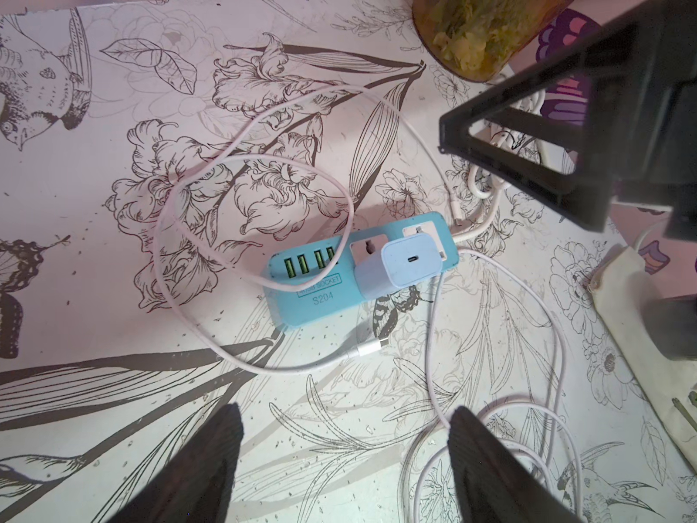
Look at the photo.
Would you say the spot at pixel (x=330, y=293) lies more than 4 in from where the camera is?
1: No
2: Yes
2
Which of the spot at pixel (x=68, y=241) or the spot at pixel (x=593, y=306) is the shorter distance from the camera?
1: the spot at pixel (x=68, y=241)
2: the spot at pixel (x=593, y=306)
1
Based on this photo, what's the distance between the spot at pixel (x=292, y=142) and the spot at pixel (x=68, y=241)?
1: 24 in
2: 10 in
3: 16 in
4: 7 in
4
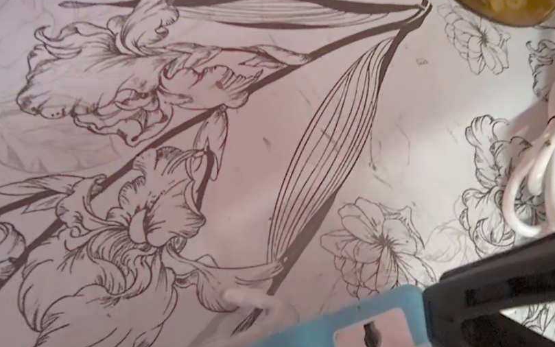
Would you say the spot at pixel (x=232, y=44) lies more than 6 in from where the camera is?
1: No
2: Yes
2
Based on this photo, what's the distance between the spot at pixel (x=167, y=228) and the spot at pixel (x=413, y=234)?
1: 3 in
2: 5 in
2
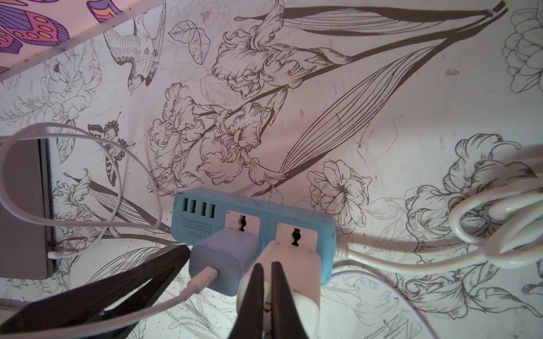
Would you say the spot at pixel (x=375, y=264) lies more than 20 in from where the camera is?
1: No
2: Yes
1
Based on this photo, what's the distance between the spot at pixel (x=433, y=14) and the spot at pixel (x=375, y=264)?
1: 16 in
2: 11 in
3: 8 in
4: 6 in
3
